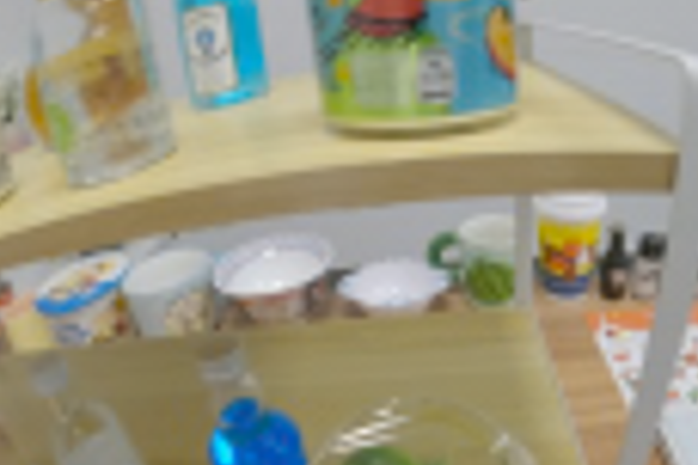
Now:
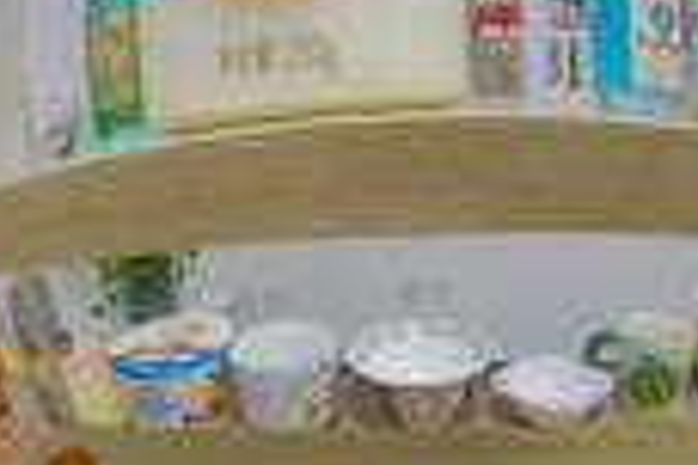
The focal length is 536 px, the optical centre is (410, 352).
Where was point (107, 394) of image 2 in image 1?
[38, 329]
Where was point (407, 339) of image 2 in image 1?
[263, 257]
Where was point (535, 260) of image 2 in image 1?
hidden
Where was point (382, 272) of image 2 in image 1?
hidden
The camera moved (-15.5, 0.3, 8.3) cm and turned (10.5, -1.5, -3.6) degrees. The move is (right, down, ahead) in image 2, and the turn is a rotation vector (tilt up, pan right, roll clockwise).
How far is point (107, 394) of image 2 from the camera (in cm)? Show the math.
Same point in image 1: (38, 329)
Lens distortion: too large to triangulate
Estimated depth ≈ 54.5 cm
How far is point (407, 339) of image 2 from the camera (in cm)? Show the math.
Same point in image 1: (263, 257)
Lens distortion: small
With the camera's turn undone = (263, 257) rotated by (-10.5, 1.5, 3.6) degrees = (283, 348)
Parallax in x = 283 − 407 = -124 px
Pixels from centre = 283 − 410 = -127 px
Depth = (focal length × move right − pixels from centre × move ahead) / parallax = (536 × (-15.5) − (-127) × 8.3) / (-124) = (-8308 − (-1054.1)) / (-124) = -7253.9 / (-124) = 58.5 cm
